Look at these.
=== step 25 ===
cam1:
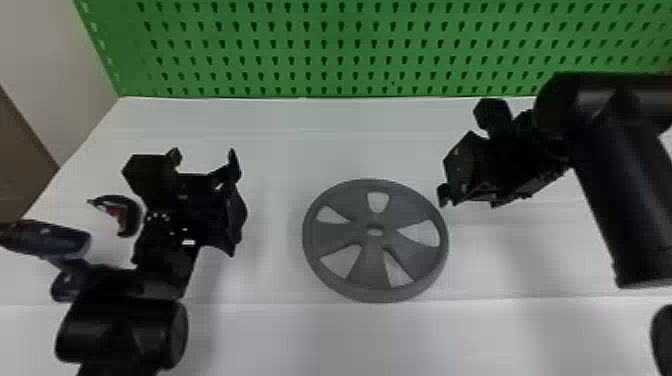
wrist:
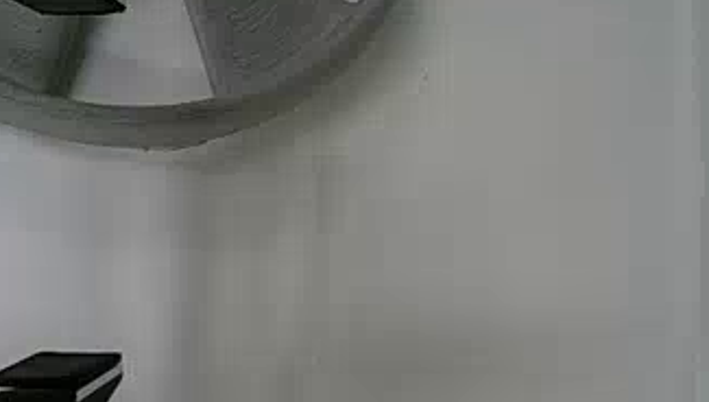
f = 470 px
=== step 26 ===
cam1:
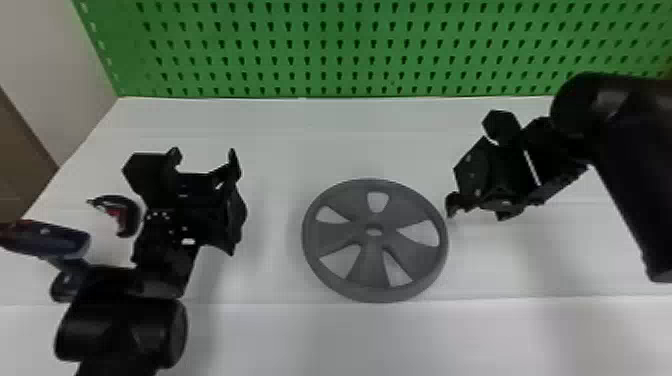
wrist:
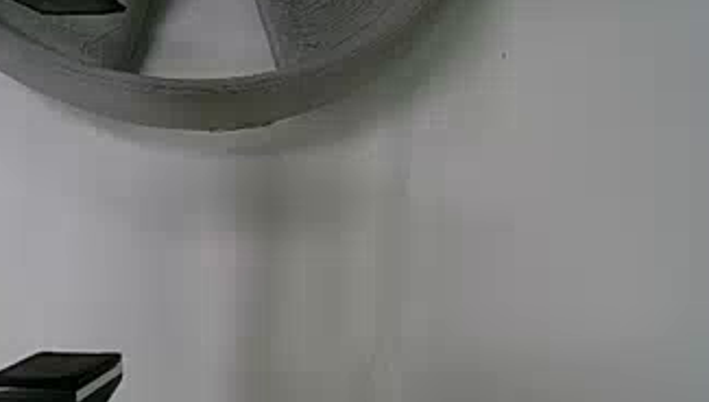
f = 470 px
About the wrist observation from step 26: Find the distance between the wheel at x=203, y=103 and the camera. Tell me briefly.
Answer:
Close to 192 millimetres.
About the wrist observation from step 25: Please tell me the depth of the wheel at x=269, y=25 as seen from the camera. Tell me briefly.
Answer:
The wheel at x=269, y=25 sits about 243 millimetres away.
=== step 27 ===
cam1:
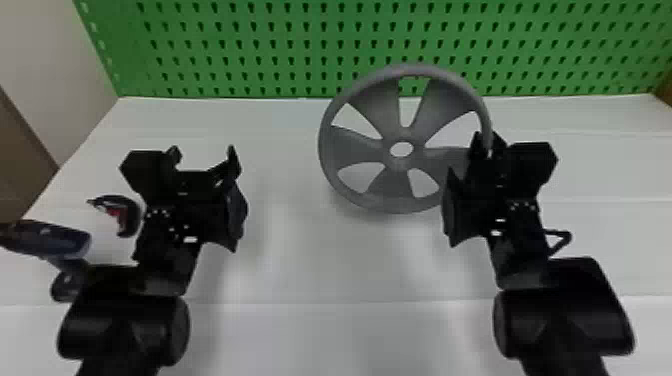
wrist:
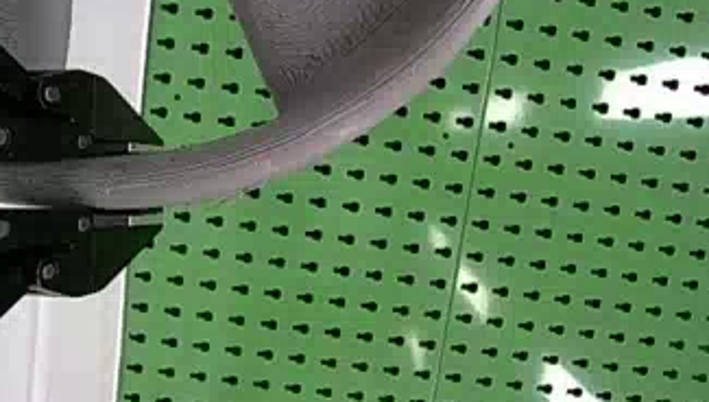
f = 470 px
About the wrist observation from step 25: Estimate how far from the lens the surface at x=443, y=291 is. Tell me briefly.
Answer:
I'd say 286 millimetres.
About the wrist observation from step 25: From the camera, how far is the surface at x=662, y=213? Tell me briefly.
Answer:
334 millimetres, roughly.
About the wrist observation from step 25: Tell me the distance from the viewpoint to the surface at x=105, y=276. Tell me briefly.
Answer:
The surface at x=105, y=276 sits about 236 millimetres away.
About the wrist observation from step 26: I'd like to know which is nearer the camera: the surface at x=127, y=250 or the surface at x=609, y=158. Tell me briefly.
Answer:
The nearer one is the surface at x=127, y=250.
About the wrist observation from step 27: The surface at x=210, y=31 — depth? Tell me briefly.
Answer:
660 millimetres.
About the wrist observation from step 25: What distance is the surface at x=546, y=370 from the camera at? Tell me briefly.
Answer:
Approximately 302 millimetres.
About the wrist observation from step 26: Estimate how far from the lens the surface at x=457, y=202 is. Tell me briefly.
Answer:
The surface at x=457, y=202 sits about 250 millimetres away.
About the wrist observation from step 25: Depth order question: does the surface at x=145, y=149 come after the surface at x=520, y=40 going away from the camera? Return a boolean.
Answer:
false
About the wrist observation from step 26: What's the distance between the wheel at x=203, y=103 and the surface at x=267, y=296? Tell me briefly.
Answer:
95 millimetres or so.
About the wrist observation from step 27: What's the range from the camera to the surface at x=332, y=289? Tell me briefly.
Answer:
707 millimetres from the camera.
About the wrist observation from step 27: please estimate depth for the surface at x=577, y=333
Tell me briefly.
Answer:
Roughly 696 millimetres from the viewpoint.
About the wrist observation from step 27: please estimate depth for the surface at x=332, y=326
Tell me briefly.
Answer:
I'd say 713 millimetres.
